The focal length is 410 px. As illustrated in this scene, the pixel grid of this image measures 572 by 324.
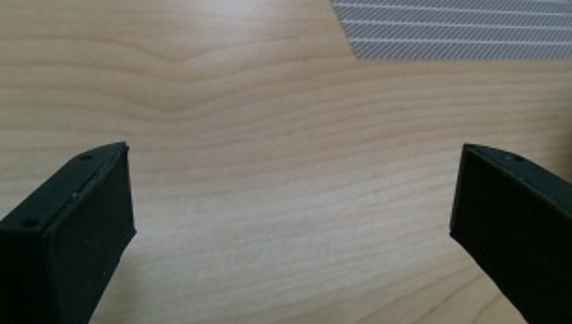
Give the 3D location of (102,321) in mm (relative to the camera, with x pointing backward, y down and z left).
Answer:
(-109, 43, 50)

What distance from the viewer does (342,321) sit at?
0.128 meters

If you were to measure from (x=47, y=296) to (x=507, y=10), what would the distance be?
274 millimetres

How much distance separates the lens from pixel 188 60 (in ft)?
0.530

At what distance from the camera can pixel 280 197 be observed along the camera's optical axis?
0.468ft

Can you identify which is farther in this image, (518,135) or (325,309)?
(518,135)

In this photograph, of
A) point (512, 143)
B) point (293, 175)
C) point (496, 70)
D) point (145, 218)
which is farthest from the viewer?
point (496, 70)

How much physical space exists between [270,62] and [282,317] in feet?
0.336

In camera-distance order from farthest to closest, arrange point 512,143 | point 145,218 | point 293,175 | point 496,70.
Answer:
point 496,70, point 512,143, point 293,175, point 145,218

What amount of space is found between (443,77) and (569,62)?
92mm

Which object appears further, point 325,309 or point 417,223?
point 417,223

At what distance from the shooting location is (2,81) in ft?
0.441

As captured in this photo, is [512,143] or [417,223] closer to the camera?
[417,223]

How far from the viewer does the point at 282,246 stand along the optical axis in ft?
0.440

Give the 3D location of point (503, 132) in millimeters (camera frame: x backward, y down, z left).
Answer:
(-191, -14, -98)

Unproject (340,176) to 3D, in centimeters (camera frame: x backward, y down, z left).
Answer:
(-15.4, 0.5, -2.0)

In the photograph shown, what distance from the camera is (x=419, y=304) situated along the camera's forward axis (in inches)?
5.41

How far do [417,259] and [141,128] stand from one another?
0.350 feet

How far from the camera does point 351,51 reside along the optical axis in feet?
0.628

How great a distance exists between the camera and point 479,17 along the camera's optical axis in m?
0.235

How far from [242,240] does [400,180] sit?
0.067 m

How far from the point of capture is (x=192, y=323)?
115 mm

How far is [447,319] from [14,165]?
0.147 meters
